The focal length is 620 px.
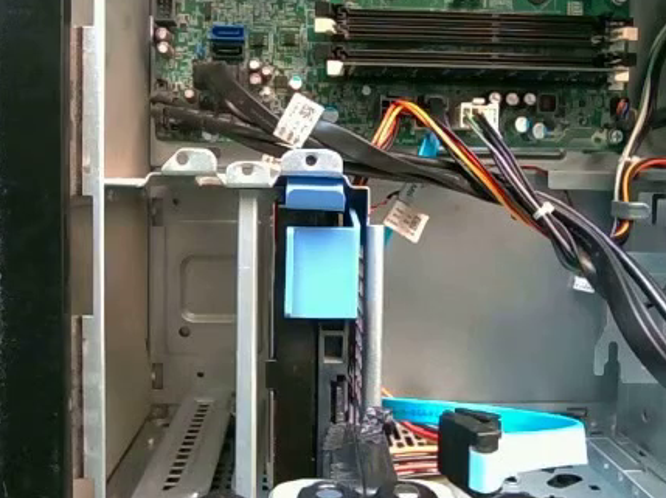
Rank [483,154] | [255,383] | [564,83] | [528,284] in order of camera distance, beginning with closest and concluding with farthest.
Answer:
[255,383] → [483,154] → [564,83] → [528,284]

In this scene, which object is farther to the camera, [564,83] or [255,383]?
[564,83]

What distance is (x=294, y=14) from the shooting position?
0.985 feet

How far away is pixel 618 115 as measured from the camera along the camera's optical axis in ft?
1.003

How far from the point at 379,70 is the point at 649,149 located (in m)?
0.158

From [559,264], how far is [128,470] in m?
0.241

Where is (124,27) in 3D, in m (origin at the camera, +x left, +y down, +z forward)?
(0.087, -0.092, 0.247)

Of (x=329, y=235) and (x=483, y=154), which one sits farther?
(x=483, y=154)

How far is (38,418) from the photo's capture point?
0.156 metres

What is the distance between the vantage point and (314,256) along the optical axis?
174 mm

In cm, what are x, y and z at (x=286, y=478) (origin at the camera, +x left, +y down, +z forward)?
(1.4, 6.8, 18.5)

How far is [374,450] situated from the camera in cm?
15.2

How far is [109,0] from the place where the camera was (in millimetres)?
227

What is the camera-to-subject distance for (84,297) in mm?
160

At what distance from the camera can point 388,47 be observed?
301 millimetres

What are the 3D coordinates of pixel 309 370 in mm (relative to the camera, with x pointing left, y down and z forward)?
(7, 35, 181)

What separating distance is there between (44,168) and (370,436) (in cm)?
10.7

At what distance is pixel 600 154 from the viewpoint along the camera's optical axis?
328 millimetres

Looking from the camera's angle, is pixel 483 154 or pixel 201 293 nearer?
pixel 483 154

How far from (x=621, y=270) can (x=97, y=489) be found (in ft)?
0.661

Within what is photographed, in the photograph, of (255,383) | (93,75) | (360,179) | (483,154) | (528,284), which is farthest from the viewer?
(528,284)

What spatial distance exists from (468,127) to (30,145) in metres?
0.202

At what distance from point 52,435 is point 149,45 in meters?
0.200
